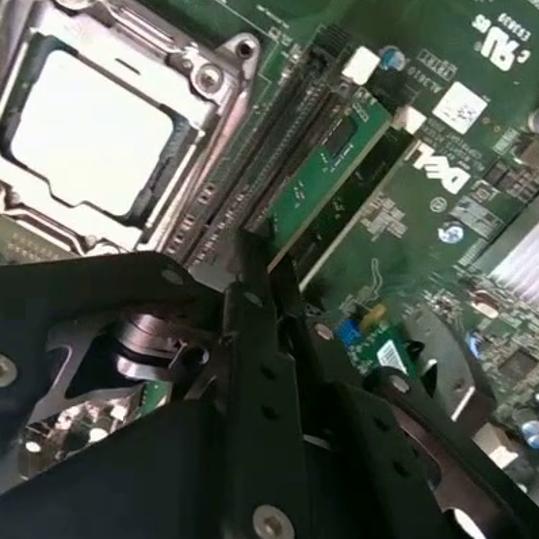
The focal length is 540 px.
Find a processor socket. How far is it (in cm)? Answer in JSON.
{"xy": [104, 115], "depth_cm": 16.8}
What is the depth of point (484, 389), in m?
0.140
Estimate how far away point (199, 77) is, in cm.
16.2
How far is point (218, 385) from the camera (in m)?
0.095
